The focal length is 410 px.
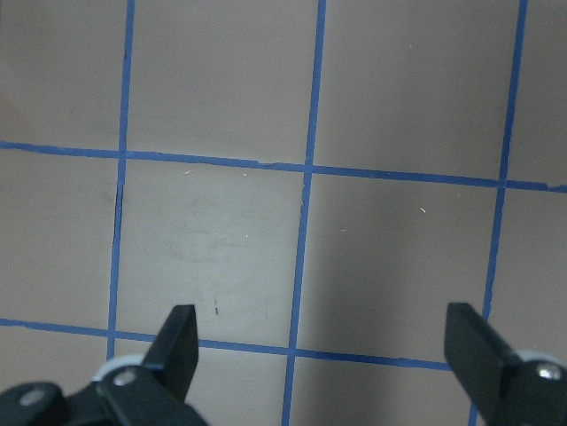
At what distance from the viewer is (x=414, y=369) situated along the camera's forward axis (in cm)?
53.0

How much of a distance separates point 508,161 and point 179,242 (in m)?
0.424

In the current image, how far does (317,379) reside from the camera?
1.760ft

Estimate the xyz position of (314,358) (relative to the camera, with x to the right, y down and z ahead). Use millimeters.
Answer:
(30, 189, 535)

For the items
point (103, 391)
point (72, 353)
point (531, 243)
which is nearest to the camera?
point (103, 391)

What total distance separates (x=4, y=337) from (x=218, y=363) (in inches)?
11.42

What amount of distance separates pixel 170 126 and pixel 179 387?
450mm

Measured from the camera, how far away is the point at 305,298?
0.531 metres

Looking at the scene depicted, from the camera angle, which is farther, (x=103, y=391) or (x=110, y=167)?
(x=110, y=167)

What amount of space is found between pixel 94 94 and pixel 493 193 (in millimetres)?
516

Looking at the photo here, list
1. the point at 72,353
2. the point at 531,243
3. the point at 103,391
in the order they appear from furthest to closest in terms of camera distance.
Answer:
the point at 72,353
the point at 531,243
the point at 103,391

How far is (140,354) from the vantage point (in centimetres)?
54.5

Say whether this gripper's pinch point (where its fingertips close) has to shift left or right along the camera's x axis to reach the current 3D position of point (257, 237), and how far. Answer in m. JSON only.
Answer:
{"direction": "left", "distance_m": 0.054}

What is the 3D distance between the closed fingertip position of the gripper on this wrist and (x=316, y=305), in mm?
381

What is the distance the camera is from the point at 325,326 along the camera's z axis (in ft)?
1.744

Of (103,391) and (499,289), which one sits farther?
(499,289)

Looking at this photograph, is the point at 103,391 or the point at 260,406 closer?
the point at 103,391

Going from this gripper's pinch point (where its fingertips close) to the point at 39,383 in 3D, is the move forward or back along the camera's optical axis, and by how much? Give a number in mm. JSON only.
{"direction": "back", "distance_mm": 62}

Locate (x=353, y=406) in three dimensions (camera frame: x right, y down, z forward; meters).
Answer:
(0.081, 0.253, 0.537)

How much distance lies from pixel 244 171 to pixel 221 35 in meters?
0.170

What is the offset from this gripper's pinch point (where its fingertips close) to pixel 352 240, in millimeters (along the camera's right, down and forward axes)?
(66, -3, 364)

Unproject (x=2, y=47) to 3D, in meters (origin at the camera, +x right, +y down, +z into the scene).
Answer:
(-0.370, -0.210, 0.528)

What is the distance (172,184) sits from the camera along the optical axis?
529 millimetres

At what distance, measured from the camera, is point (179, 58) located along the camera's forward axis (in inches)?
20.44

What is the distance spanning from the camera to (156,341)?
11.9 cm

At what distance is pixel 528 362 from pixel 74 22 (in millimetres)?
602

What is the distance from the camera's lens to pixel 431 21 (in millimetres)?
503
